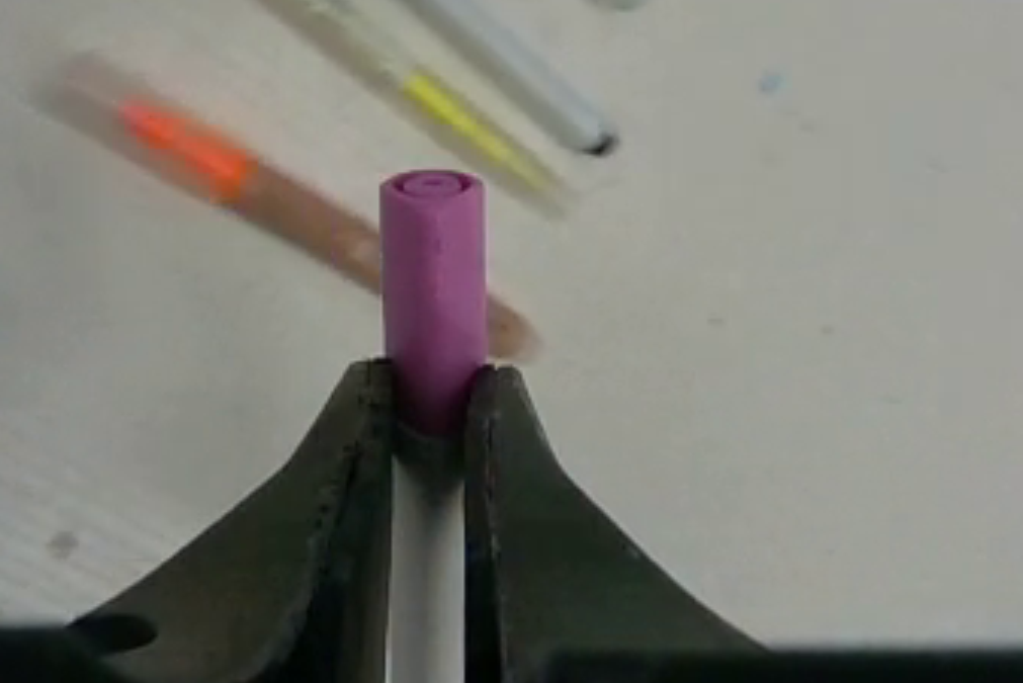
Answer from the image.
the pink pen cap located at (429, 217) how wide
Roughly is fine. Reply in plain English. Best guess: 1cm.
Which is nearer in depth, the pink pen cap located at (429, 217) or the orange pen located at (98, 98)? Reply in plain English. The pink pen cap is nearer.
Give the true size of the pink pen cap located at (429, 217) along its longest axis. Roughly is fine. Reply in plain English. Maybe 3cm.
